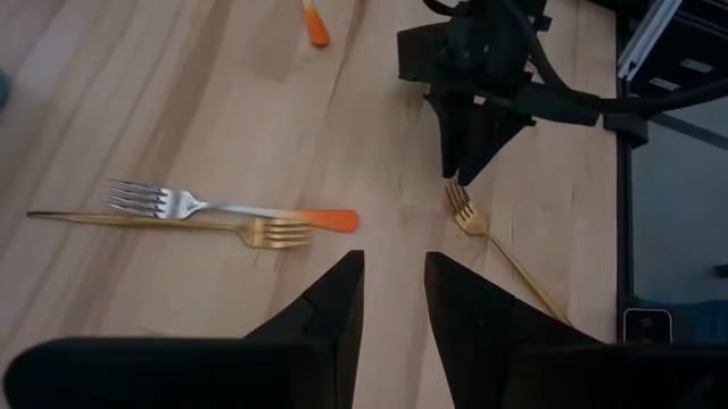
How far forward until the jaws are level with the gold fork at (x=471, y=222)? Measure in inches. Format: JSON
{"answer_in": 9.4}

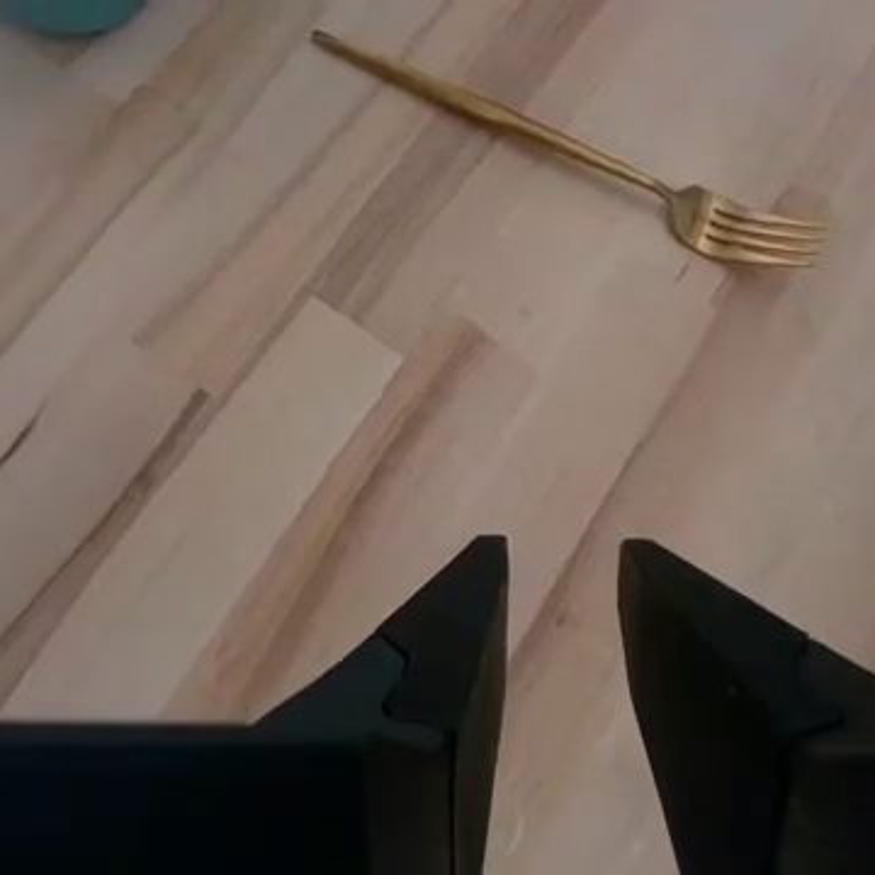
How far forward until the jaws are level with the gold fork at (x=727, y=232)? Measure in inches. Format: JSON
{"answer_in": 9.3}

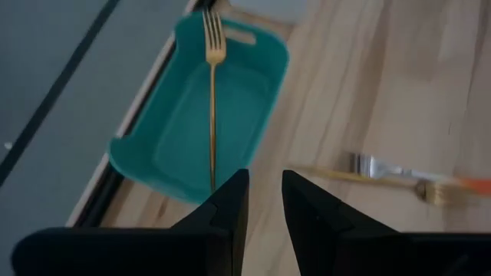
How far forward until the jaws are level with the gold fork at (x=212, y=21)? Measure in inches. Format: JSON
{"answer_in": 8.7}

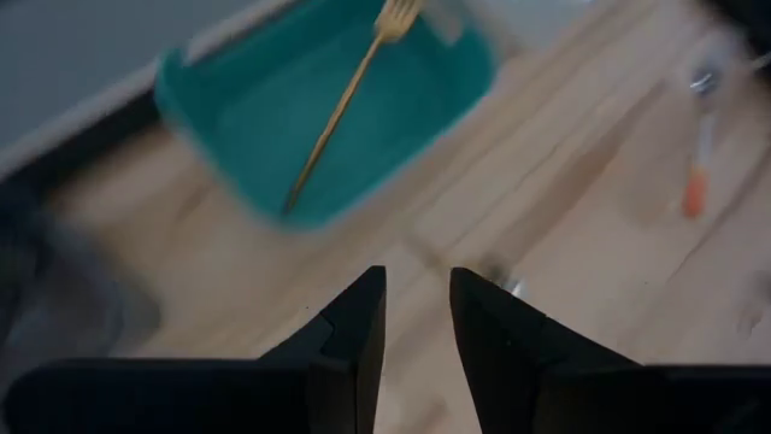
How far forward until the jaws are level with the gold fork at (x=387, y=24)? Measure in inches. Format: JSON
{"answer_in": 8.6}

